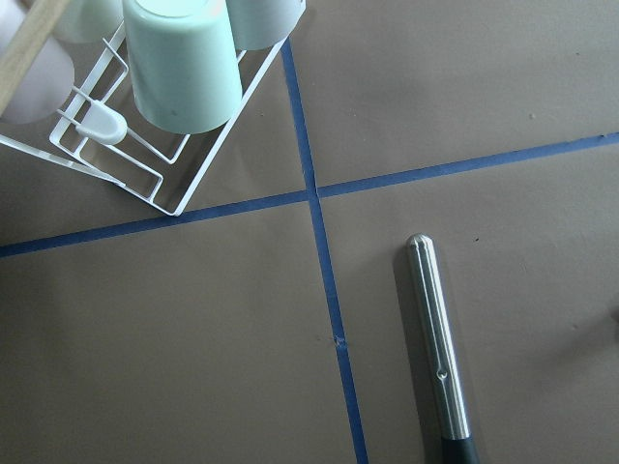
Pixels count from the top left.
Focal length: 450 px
- Let me check the distance from the point at 59,305 to the point at 395,28.
A: 39 cm B: 56 cm
- A
- Let me check the distance from the point at 361,121 to the point at 551,215.
A: 9 cm B: 13 cm C: 27 cm D: 19 cm
- D
- Let me check the distance from the point at 346,151 to the point at 590,55.
A: 24 cm B: 155 cm C: 83 cm D: 44 cm
- A
- Let me know the depth of the point at 346,151.
A: 40 cm B: 8 cm C: 18 cm D: 88 cm
- A
- Along the viewing direction, how far away is the point at 130,384?
A: 40 cm B: 86 cm
- A
- Distance of the point at 551,215 from the lens?
A: 40 cm B: 19 cm C: 83 cm D: 9 cm
- A
